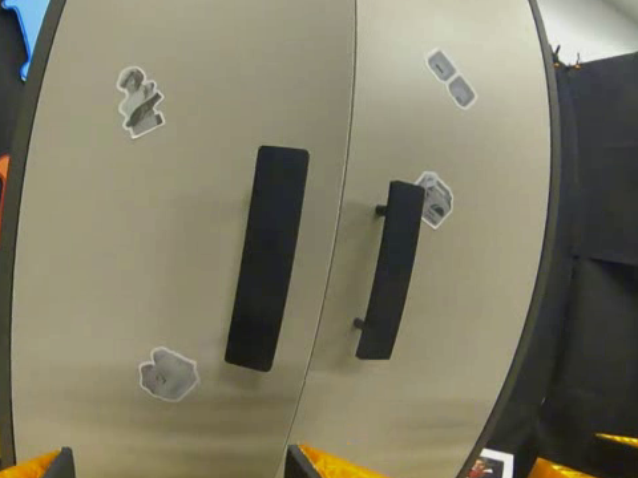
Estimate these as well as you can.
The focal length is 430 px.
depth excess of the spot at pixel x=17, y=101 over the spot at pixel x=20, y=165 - 0.415 m.
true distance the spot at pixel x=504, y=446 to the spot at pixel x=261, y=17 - 1.281 m.
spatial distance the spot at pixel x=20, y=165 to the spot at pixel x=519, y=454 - 1.373 m.
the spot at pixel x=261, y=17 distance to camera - 0.250 m.
